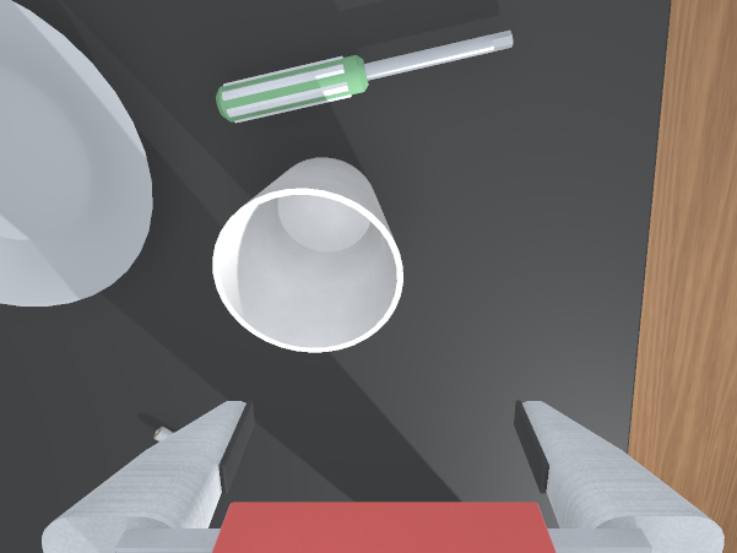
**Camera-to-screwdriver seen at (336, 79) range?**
26.7 centimeters

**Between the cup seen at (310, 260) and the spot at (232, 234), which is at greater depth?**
the cup seen at (310, 260)

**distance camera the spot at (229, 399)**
40.5 centimeters

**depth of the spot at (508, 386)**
39.2 centimeters

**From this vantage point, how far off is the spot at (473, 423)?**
41.2 centimeters

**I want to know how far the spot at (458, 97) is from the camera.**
28.8 centimeters

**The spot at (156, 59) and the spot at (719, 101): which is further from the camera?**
the spot at (719, 101)

